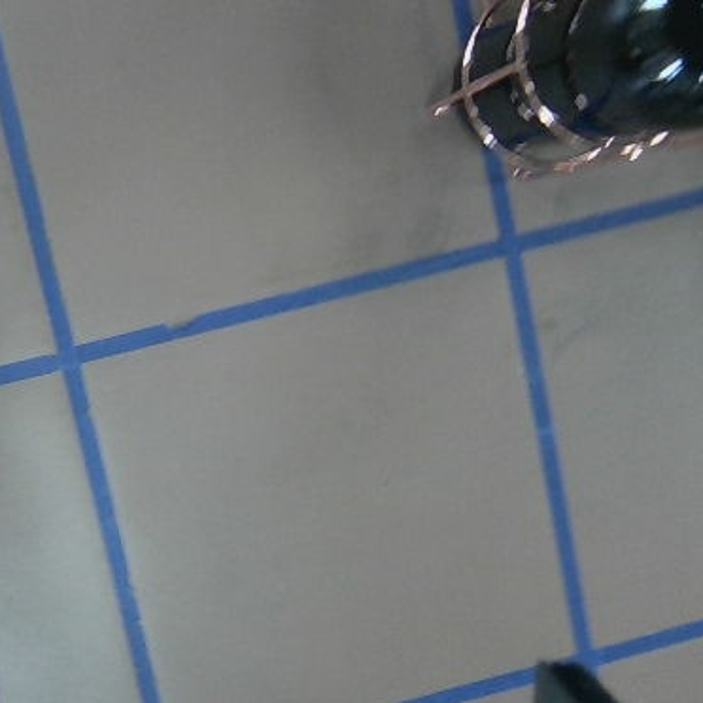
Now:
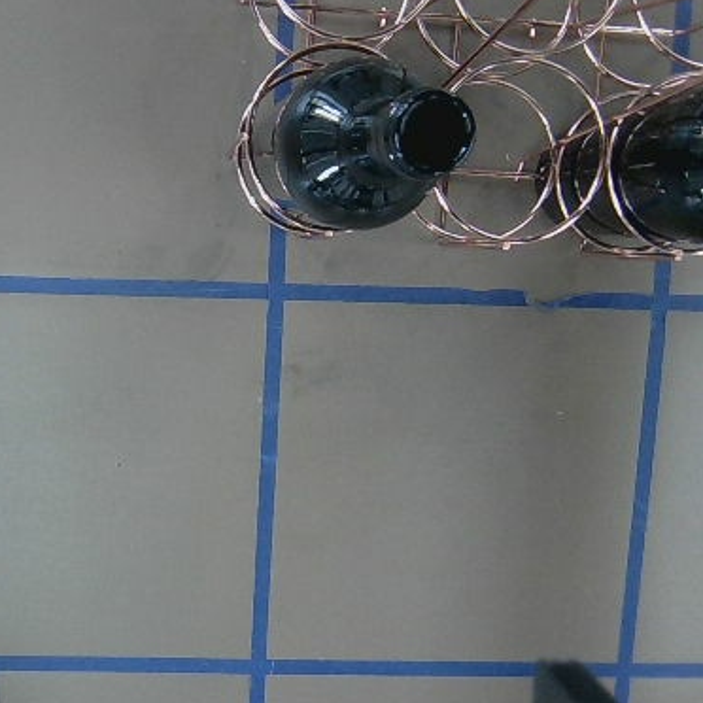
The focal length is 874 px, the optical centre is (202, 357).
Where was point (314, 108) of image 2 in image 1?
[639, 3]
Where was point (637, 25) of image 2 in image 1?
out of view
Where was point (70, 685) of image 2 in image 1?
out of view
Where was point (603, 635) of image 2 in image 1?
out of view
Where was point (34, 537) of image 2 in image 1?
[315, 587]
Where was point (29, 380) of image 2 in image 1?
[268, 417]
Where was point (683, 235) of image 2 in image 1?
out of view
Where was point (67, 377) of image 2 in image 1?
[307, 402]
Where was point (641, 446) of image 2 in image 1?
out of view
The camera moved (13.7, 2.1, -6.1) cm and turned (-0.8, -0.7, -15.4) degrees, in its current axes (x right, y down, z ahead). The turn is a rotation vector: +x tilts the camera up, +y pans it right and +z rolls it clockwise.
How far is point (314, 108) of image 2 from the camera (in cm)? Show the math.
In image 1: (639, 3)
Lens distortion: small
Without the rotation = (639, 3) rotated by (0.8, 0.7, 15.4) degrees = (736, 118)
Shift in x = 736 − 314 = 422 px
Pixels from centre = 736 − 202 = 534 px
Depth = (focal length × move right − pixels from centre × move ahead) / shift = (874 × 13.7 − 534 × (-6.1)) / 422 = (11973.8 − (-3257.4)) / 422 = 15231.2 / 422 = 36.1 cm
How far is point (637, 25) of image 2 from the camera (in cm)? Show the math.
In image 1: out of view, so can't triangulate
Depth by eye ≈ 51.4 cm
